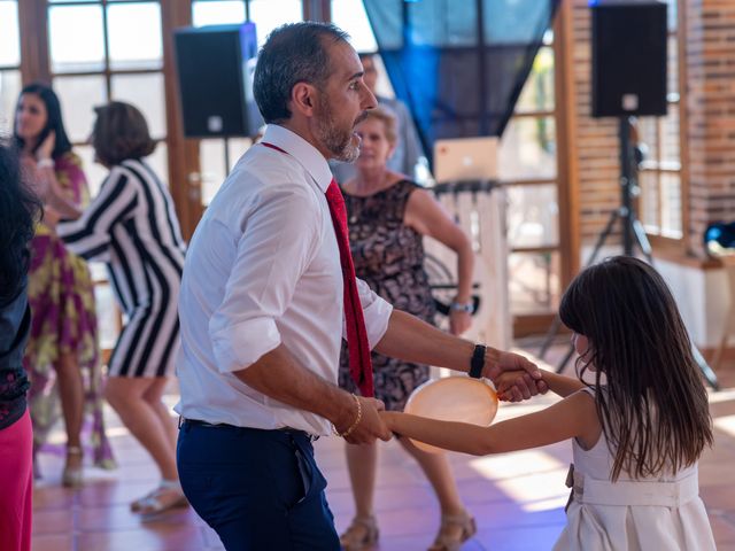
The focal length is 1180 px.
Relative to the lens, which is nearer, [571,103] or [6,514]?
[6,514]

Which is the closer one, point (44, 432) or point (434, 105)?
point (44, 432)

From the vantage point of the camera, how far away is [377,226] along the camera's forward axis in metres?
3.80

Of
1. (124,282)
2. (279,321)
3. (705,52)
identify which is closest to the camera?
(279,321)

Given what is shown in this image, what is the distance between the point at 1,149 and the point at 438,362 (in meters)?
0.92

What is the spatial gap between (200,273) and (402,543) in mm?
2201

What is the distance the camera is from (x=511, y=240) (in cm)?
778

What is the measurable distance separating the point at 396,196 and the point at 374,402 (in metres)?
1.98

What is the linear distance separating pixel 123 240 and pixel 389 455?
161 cm

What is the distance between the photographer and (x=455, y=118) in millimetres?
6863

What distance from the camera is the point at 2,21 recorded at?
7242 millimetres

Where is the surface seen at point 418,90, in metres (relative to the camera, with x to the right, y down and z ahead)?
(0.30, -1.08, 6.86)

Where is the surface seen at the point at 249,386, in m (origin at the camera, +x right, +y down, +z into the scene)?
(-0.18, 0.17, 1.81)

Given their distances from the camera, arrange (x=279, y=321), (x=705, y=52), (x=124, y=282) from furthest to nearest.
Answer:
(x=705, y=52) → (x=124, y=282) → (x=279, y=321)

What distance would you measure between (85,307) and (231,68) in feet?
6.51

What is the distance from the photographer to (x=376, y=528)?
3.90 m

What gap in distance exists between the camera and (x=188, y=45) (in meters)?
6.39

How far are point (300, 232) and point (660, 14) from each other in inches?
202

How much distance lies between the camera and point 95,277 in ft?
24.8

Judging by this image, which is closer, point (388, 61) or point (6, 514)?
point (6, 514)

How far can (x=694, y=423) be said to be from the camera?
2.07 m

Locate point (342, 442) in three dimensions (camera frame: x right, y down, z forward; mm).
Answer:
(-113, 764, 5395)

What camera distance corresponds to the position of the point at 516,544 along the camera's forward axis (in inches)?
150
